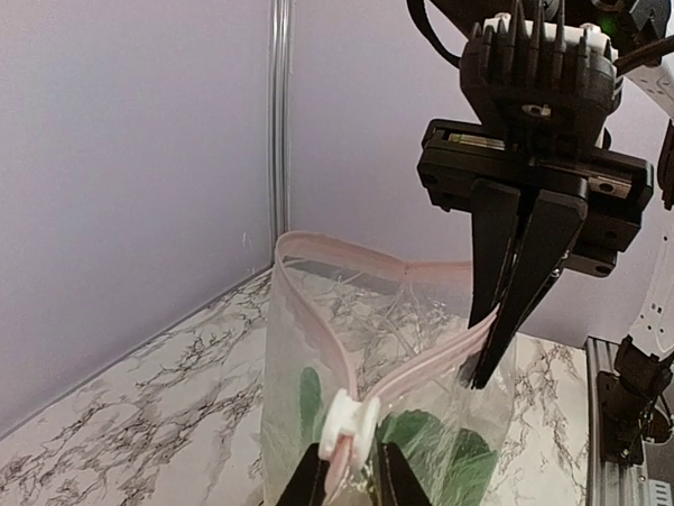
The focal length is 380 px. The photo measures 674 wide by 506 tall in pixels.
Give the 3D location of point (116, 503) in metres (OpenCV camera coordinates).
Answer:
(-0.257, 0.283, 0.318)

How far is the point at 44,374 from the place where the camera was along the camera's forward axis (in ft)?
1.452

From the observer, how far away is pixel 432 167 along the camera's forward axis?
15.0 centimetres

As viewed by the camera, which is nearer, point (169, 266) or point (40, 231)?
point (40, 231)

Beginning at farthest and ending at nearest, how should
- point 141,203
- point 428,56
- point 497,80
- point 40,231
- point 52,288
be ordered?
point 428,56 → point 141,203 → point 52,288 → point 40,231 → point 497,80

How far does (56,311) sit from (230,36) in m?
0.573

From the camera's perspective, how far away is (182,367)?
551mm

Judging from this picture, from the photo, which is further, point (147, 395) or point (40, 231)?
point (147, 395)

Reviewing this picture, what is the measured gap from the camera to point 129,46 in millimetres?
465

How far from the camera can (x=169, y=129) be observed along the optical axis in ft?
1.908

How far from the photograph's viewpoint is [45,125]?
1.282 feet

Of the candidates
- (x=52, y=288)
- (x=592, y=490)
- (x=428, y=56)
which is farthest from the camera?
(x=428, y=56)

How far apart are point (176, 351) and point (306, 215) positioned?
424 millimetres

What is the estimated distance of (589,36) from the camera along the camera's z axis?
0.193 ft

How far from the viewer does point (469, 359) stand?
12.8cm

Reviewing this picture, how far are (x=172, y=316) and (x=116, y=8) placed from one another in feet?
1.795

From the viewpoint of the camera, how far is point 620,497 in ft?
1.011

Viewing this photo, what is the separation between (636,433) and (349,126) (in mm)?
746

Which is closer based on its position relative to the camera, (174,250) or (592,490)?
(592,490)

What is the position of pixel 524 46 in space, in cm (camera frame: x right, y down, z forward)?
(3.9, -4.4, 6.6)

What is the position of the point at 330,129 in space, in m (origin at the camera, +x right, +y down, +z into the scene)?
(-0.015, -0.257, 0.763)

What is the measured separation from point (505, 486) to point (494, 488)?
0.052 ft

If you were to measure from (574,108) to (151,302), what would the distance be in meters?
0.687
